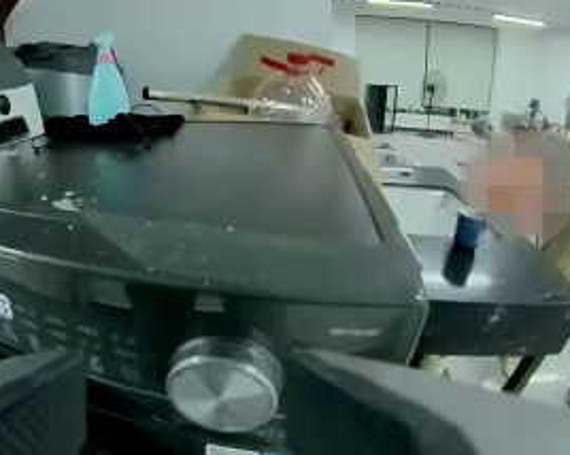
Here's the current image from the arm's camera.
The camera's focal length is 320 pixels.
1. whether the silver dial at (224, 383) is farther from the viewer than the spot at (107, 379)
no
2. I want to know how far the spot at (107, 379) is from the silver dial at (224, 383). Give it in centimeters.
9.4cm
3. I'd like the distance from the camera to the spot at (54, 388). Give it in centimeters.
6.3cm
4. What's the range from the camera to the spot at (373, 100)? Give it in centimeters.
616.6cm
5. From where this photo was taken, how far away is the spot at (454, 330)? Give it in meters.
0.675m
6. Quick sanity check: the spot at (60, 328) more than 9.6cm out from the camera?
yes
